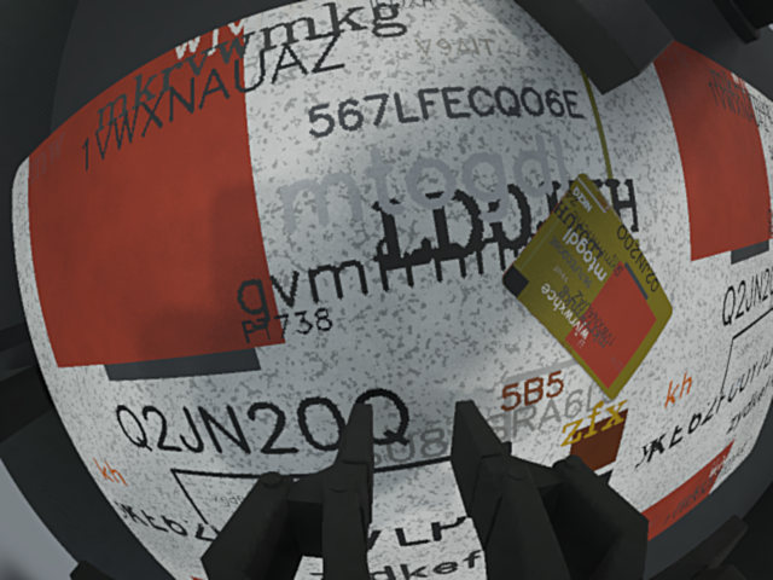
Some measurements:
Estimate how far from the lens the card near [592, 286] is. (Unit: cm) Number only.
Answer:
9.9
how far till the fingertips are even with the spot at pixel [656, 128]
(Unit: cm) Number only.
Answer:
0.6
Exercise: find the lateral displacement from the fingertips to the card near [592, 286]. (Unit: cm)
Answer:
right 6.8
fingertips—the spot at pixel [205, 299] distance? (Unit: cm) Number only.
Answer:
8.6
